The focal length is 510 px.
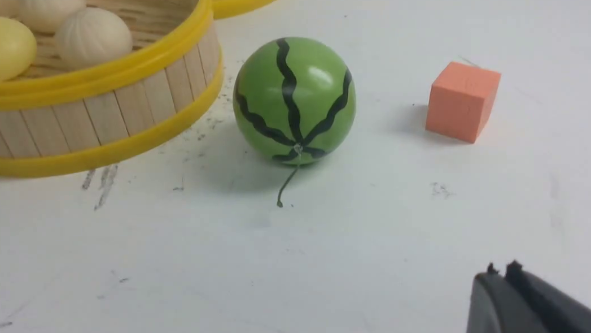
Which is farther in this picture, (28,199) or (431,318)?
(28,199)

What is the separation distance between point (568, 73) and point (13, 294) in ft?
1.29

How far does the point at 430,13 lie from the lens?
0.47m

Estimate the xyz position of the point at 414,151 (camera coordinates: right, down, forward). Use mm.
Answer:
(76, -9, 329)

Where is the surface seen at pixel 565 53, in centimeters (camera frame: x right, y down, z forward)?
(21.3, -8.9, 40.7)

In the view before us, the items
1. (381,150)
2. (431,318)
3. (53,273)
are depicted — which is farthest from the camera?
(381,150)

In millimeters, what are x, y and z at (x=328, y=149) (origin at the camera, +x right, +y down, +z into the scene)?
(19, -10, 303)

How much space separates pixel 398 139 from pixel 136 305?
19.1cm

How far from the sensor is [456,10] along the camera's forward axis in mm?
474

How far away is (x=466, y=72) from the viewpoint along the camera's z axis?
0.33 meters

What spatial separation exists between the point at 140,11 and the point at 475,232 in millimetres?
331

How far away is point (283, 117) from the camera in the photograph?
281mm

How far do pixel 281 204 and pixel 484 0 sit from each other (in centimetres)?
31.6

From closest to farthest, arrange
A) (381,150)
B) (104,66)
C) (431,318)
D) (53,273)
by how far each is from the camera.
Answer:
(431,318) < (53,273) < (104,66) < (381,150)

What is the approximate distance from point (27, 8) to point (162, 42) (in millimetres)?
161

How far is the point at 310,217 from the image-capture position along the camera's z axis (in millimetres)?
292

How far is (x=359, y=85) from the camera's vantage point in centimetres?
39.1

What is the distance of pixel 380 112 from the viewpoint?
1.190ft

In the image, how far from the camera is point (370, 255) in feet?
0.88

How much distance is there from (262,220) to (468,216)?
0.12 metres

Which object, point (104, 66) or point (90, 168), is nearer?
point (104, 66)

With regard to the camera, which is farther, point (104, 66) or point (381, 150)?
point (381, 150)

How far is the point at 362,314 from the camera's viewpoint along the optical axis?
24.3cm
